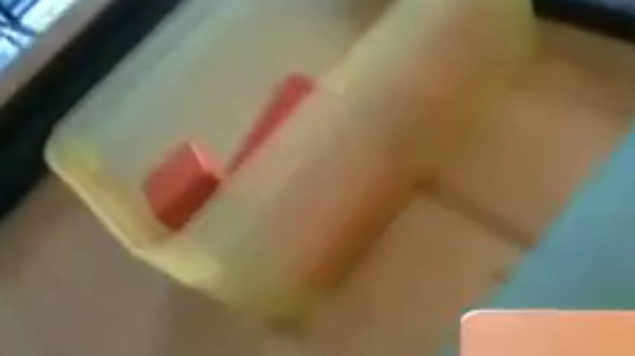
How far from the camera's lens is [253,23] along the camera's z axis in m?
0.391

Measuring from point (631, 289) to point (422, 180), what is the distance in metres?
0.124

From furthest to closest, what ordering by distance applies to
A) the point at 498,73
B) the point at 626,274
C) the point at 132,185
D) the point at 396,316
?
the point at 132,185 > the point at 498,73 > the point at 396,316 > the point at 626,274

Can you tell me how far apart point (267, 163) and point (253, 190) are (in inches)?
0.40

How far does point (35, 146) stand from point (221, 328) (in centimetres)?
23.2

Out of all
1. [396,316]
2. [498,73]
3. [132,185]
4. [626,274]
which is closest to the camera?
[626,274]

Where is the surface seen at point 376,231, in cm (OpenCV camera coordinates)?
(2.4, 2.1, 31.6)

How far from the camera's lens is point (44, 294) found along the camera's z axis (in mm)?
431

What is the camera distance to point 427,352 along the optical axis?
26.7 centimetres

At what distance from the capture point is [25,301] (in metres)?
0.437

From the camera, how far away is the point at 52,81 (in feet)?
1.791

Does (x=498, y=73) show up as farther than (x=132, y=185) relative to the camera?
No

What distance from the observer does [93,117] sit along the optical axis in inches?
14.54

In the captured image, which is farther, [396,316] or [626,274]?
[396,316]

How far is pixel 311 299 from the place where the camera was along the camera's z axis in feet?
1.014

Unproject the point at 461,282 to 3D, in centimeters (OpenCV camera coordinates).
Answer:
(5.2, 3.7, 27.8)

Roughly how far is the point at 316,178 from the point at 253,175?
0.080 ft

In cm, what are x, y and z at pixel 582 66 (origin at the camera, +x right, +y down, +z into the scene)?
(10.7, -4.6, 31.1)

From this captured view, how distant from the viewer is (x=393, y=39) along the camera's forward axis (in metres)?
0.282

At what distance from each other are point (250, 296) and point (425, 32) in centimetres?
11.4

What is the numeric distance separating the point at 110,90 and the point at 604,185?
24.3 centimetres

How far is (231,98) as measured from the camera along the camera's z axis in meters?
0.395
